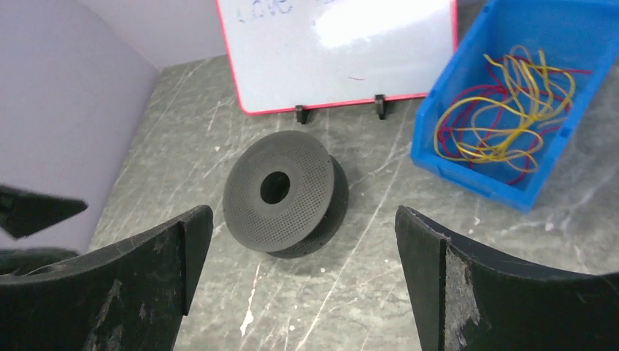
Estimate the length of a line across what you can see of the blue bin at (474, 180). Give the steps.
Physical span ≈ 15.5 cm
Edge pixels: (458, 49), (581, 118)
Apparent span = √((581 − 458)² + (118 − 49)²) = 141 px
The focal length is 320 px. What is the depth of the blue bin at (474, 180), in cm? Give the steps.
Distance from the camera = focal length × physical span ÷ apparent span = 320 × 15.5 ÷ 141 = 35.2 cm
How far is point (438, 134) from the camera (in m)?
0.438
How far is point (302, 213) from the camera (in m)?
0.455
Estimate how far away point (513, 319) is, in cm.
6.0
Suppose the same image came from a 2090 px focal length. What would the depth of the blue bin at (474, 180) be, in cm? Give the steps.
Distance from the camera = focal length × physical span ÷ apparent span = 2090 × 15.5 ÷ 141 = 229.8 cm
